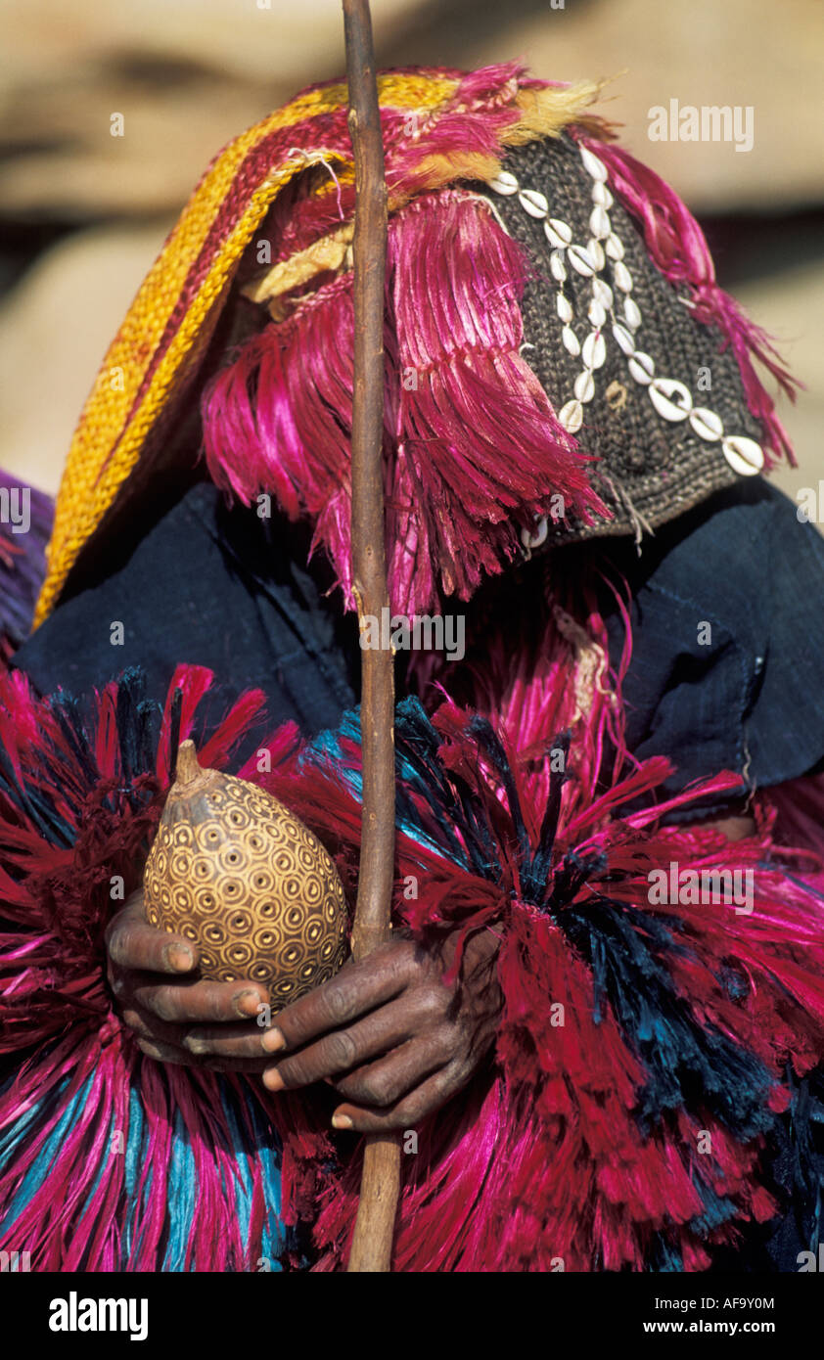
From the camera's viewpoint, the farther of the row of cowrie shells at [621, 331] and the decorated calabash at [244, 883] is the row of cowrie shells.
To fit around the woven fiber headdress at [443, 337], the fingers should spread 30 centimetres.
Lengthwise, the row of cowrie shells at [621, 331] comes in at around 19 centimetres.
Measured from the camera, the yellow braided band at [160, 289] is 91 centimetres away.
